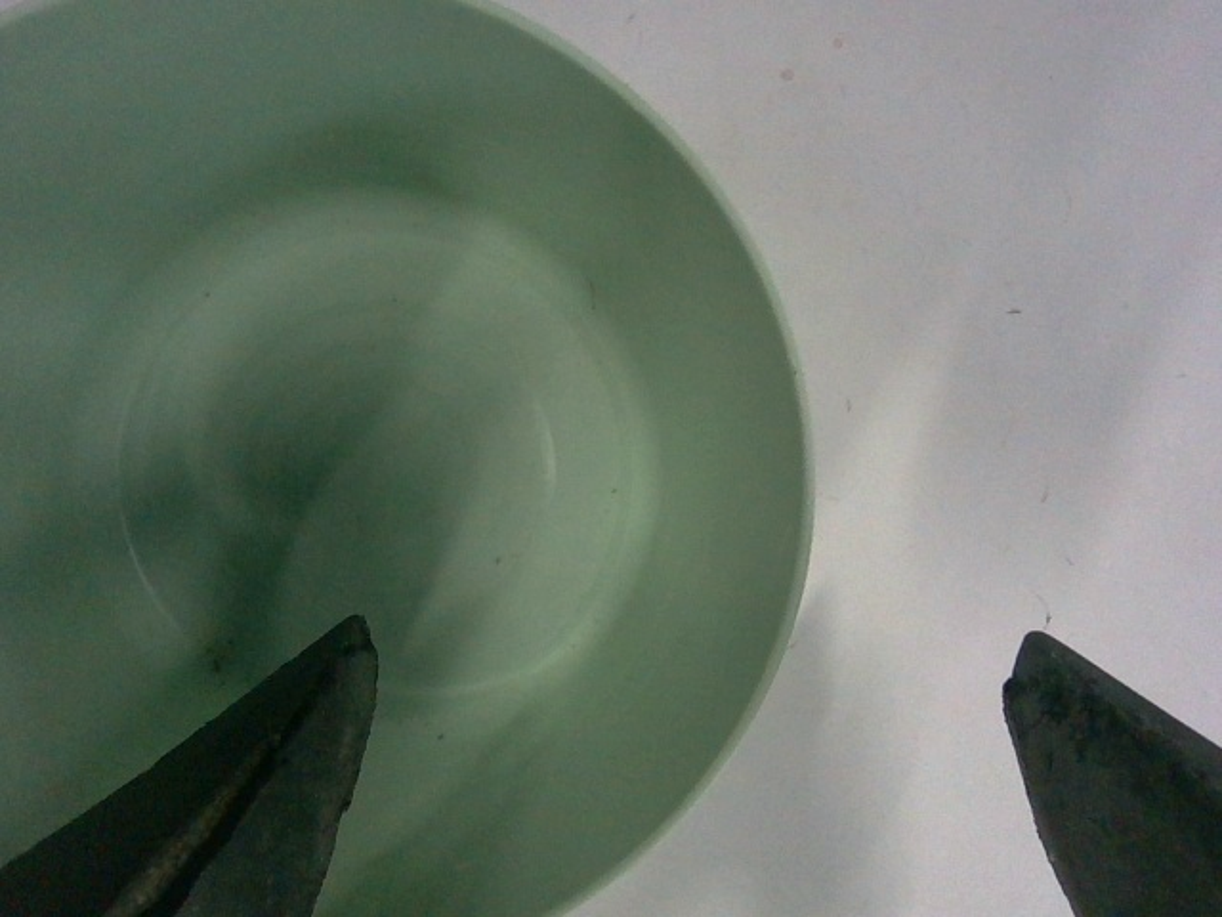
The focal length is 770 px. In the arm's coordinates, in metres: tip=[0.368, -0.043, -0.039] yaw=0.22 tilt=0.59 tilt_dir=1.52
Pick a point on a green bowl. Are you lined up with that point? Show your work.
Green bowl: at (392, 333)
Going straight down, the gripper lands at: (652, 616)
Gap right in the picture ~ -0.044 m
Gap up in the picture ~ 0.047 m
Picture right, in the arm's axes = (cos(yaw), sin(yaw)) = (cos(0.22), sin(0.22)) = (0.976, 0.218)
Picture up, in the arm's axes = (-sin(yaw), cos(yaw)) = (-0.218, 0.976)
Move = gap right * picture right + gap up * picture up = -0.044 * (0.976, 0.218) + 0.047 * (-0.218, 0.976) = (-0.053, 0.036) m
Target = tip + move = (0.368, -0.043) + (-0.053, 0.036) = (0.315, -0.007) m
Length of the move = sqrt((-0.053)**2 + 0.036**2) = 0.064 m
Lined up (within 0.02 m)? 0.064 >= 0.02, so no
